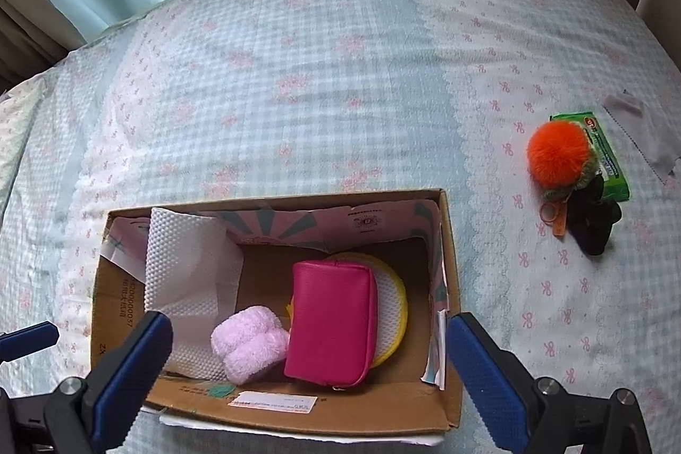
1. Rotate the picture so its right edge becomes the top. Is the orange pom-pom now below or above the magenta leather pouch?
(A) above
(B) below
A
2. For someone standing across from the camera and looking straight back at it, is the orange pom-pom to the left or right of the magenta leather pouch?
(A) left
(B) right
A
